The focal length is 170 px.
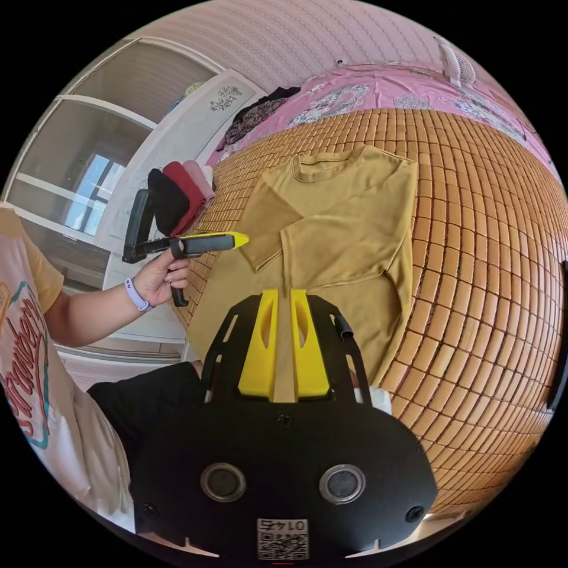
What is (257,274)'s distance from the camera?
0.298m

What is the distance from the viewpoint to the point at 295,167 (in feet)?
1.054

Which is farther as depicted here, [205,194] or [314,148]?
[205,194]

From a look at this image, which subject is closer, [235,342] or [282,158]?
[235,342]

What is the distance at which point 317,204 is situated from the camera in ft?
0.861

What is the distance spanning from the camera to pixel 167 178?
46.8cm

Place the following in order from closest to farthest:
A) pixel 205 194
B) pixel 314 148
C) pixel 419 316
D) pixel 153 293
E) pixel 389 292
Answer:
pixel 419 316 < pixel 389 292 < pixel 153 293 < pixel 314 148 < pixel 205 194

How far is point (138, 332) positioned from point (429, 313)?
1.573 m

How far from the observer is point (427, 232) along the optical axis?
0.493 feet

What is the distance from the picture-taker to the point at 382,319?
16.6cm

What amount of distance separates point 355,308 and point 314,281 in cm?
6.9

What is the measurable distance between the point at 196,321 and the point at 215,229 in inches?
10.92

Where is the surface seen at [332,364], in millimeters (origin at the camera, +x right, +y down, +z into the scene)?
(21, 33, 66)

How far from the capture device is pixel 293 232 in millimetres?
278

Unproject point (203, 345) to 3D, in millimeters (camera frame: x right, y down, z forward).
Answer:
(-194, 132, 355)

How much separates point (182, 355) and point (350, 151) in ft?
6.016

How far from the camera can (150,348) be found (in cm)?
117.4

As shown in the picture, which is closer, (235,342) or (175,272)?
(235,342)

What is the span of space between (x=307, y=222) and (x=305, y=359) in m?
0.246

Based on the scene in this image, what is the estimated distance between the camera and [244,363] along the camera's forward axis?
0.220 feet

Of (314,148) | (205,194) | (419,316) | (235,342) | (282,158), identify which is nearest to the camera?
(235,342)

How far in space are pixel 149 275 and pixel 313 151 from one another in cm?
41.4

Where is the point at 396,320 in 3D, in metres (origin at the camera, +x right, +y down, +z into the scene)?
(0.122, 0.033, 0.156)
